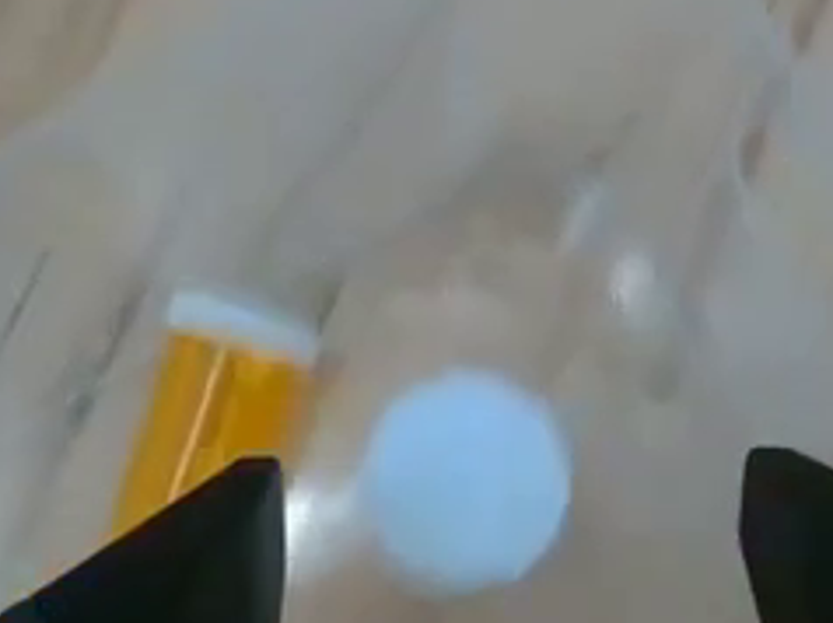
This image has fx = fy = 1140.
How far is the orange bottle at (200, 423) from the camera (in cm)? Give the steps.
Physical span ≈ 2.6 cm
Opposite edges: (148, 409), (293, 450)
Apparent span = √((293 - 148)² + (450 - 409)²) = 151 px
Depth = focal length × physical span / apparent span = 1140 × 2.6 / 151 = 19.6 cm
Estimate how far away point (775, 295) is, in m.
0.212
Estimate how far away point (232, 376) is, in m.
0.187
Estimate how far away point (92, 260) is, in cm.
22.1
